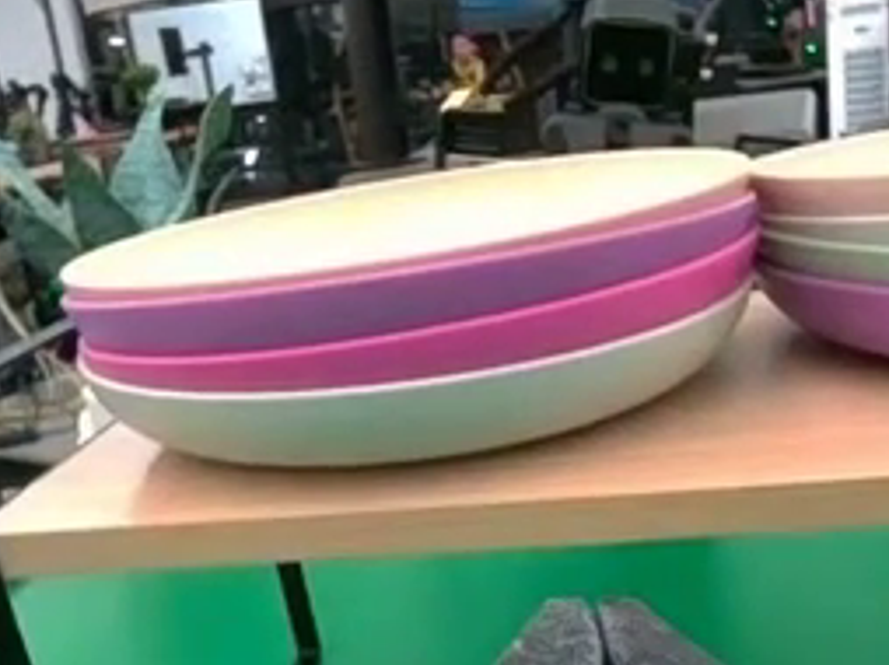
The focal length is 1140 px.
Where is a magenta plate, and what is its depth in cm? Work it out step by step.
Pixel: (533, 334)
Edges: (135, 384), (746, 278)
Size in the image = sqrt((746 - 135)^2 + (384 - 278)^2) = 620 px
Real size: about 15.8 cm
Distance = focal length * real size / size in the image = 1140 * 15.8 / 620 = 29.1 cm
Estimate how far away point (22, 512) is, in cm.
29.4
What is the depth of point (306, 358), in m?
0.260
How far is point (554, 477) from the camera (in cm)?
27.3
